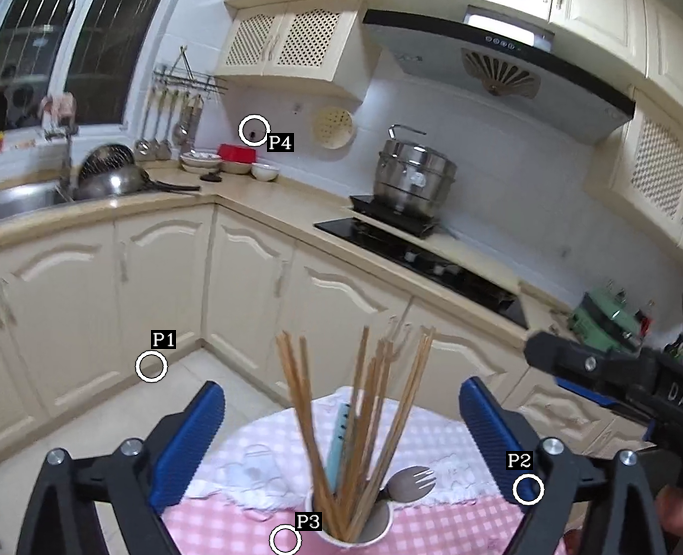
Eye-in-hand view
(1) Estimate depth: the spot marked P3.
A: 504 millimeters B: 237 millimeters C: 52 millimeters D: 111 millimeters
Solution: B: 237 millimeters
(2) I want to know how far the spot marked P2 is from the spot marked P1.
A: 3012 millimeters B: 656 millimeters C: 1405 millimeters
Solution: C: 1405 millimeters
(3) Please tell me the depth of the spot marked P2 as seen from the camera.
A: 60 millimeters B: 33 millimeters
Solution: A: 60 millimeters
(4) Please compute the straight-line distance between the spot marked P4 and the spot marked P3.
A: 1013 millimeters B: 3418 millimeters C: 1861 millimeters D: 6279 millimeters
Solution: C: 1861 millimeters
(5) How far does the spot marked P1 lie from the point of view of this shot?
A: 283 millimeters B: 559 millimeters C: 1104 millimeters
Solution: C: 1104 millimeters
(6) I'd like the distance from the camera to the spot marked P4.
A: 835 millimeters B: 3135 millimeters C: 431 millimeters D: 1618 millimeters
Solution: D: 1618 millimeters
